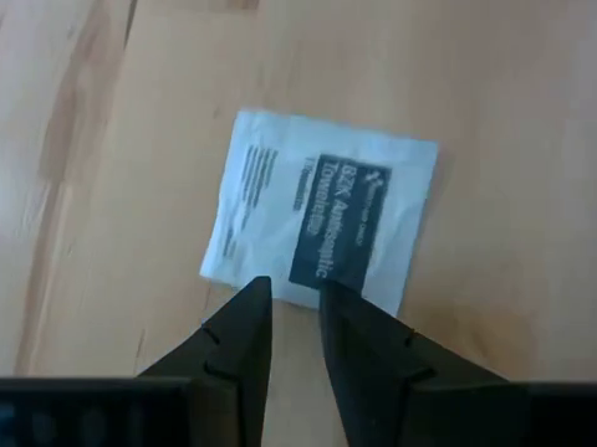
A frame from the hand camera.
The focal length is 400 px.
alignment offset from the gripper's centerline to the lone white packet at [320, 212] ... right 0.008m; up 0.021m
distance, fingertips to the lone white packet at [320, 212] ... 0.024m
